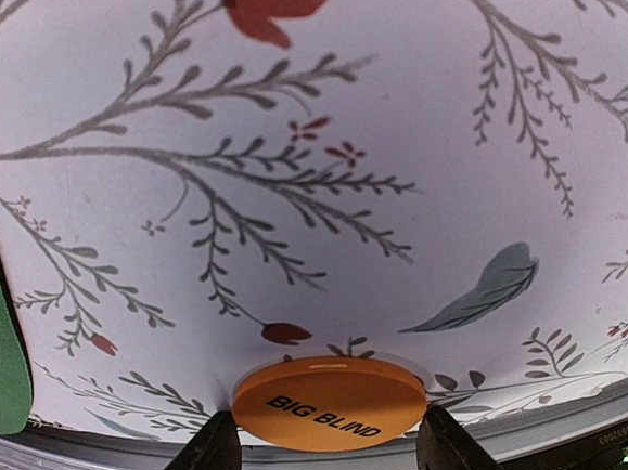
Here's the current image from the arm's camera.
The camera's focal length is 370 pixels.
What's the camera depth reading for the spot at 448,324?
About 7 cm.

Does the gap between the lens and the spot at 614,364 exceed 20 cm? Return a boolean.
False

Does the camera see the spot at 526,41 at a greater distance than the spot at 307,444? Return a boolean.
False

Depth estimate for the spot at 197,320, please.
About 7 cm.

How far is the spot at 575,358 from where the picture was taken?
About 8 cm.

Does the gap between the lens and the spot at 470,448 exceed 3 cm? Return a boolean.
True

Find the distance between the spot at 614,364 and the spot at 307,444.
About 10 cm.

